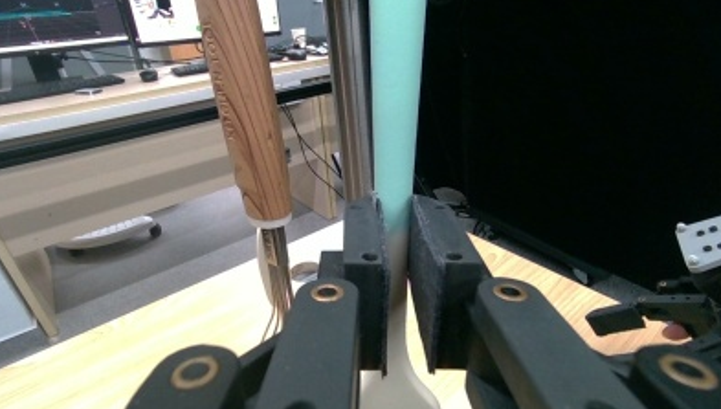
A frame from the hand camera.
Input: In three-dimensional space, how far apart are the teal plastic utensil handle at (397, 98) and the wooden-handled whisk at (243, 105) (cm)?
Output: around 6.0cm
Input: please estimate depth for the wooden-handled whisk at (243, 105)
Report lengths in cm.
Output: around 12.8cm
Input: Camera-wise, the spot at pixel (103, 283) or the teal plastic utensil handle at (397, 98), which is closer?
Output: the teal plastic utensil handle at (397, 98)
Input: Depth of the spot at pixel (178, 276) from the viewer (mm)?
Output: around 1575mm
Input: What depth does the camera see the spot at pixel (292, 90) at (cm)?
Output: around 134.0cm
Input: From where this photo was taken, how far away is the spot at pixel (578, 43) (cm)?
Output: around 111.4cm
